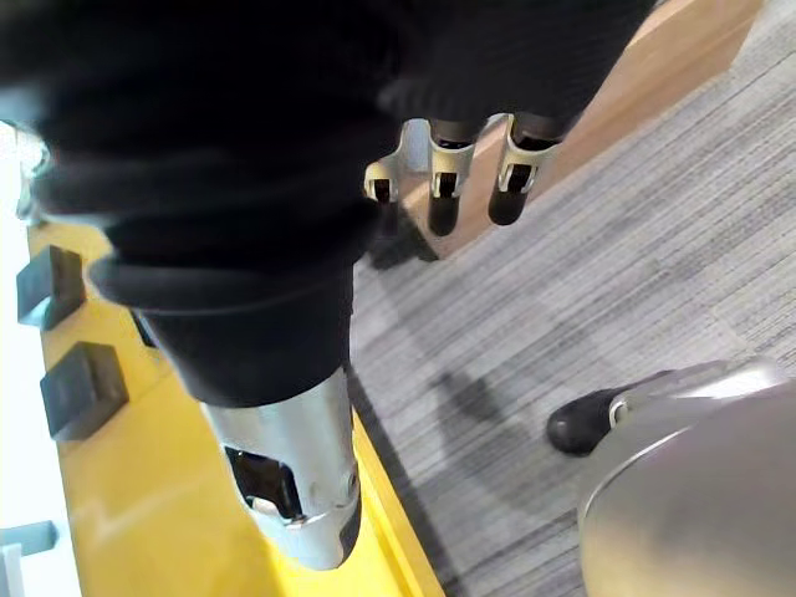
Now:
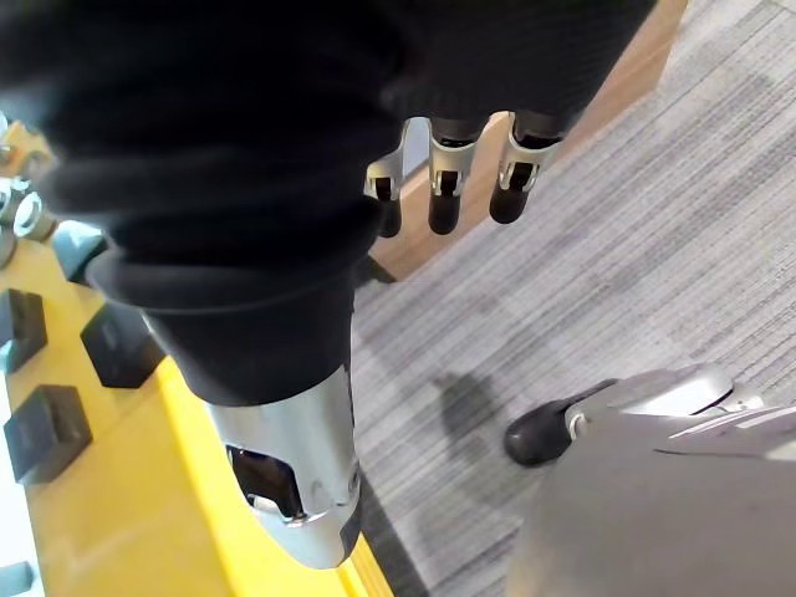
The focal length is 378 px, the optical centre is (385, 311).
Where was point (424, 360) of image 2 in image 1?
[464, 342]
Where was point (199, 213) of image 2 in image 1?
on the gripper
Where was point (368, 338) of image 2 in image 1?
[406, 317]
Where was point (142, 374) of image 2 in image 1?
hidden
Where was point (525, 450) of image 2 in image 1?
[569, 438]
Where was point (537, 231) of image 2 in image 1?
[594, 213]
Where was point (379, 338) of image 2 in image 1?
[418, 318]
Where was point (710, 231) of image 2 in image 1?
[783, 221]
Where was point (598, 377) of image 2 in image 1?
[654, 367]
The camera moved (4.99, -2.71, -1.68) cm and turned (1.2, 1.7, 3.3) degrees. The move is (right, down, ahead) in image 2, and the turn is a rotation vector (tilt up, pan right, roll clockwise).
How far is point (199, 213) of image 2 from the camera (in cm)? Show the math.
Match in image 1: it moves with the camera, so can't triangulate
Depth ~ 5.0 cm
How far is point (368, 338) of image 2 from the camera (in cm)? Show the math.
Match in image 1: (406, 317)
Lens distortion: small
Corrected for the turn = (406, 317) rotated by (-1.2, -1.7, -3.3) degrees = (395, 324)
Disparity in x = 395 - 368 = 27 px
Pixels from centre = 395 - 385 = 10 px
Depth = (focal length * move right - pixels from centre * move ahead) / disparity = (378 * 4.99 - 10 * (-1.68)) / 27 = (1886.22 - (-16.8)) / 27 = 1903.02 / 27 = 70.5 cm
